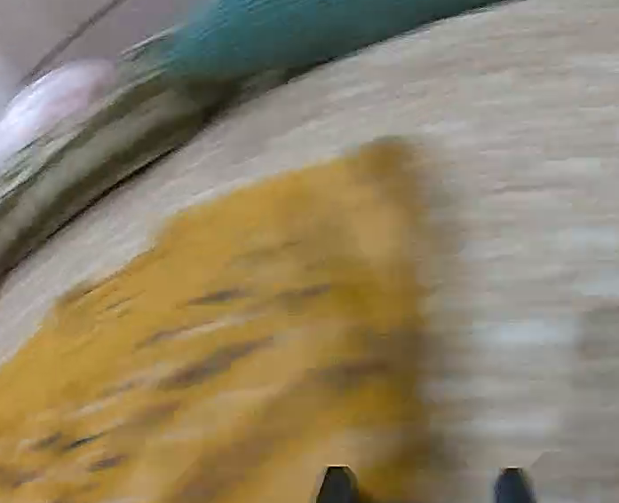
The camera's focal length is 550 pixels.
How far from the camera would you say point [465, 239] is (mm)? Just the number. 222
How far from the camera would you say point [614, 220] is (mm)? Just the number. 183
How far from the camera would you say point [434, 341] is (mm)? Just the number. 189
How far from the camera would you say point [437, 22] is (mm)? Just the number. 375
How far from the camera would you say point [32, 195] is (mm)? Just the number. 603
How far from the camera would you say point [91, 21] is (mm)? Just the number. 1987
